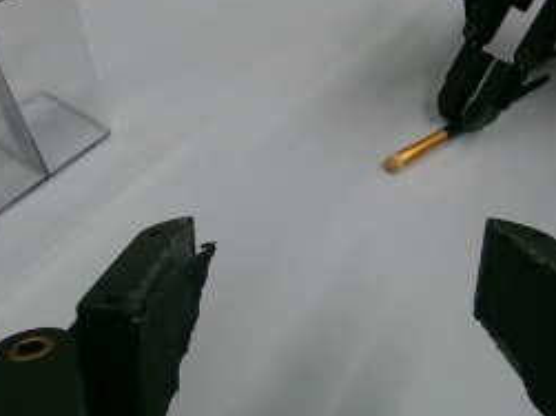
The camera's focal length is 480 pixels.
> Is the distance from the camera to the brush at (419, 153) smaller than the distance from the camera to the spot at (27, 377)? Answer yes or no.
No.
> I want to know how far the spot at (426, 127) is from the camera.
~27.8 centimeters.
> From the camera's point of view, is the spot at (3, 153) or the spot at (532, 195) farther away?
The spot at (532, 195).
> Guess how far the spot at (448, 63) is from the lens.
~32.1 centimeters.
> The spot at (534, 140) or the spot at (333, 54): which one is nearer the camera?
The spot at (534, 140).
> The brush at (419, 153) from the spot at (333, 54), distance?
~10.6 centimeters.
